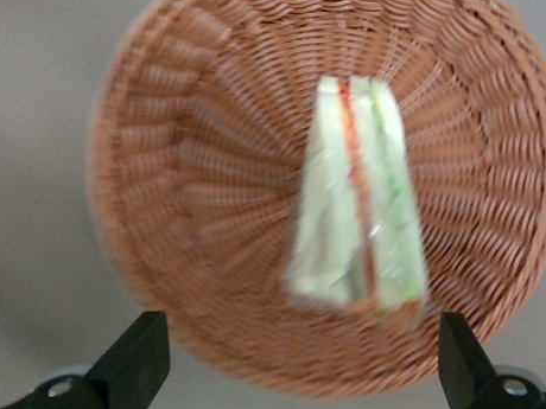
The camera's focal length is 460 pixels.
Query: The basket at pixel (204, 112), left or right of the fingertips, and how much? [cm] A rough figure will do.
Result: 8 centimeters left.
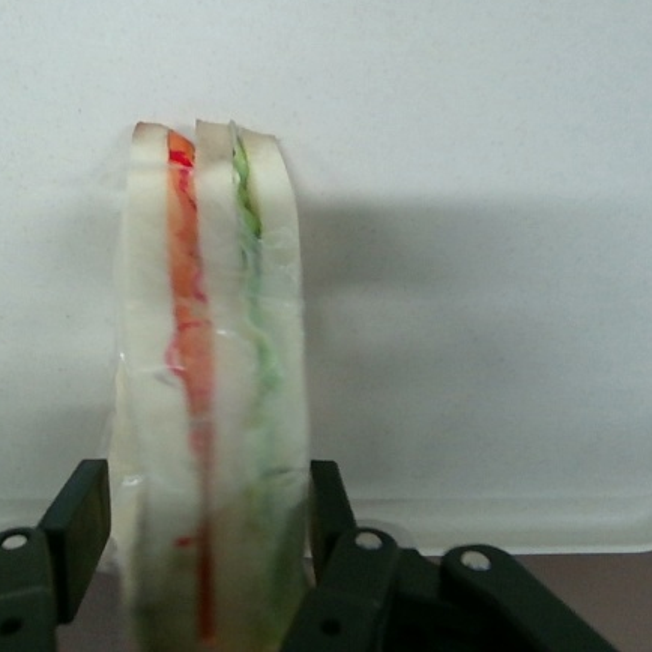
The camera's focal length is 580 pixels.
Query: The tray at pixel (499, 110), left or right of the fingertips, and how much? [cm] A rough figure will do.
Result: 9 centimeters right.
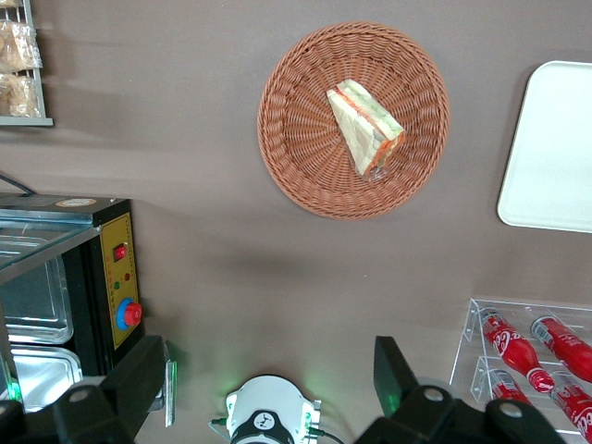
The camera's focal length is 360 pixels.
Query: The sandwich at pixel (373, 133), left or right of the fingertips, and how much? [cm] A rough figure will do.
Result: 12 centimeters right.
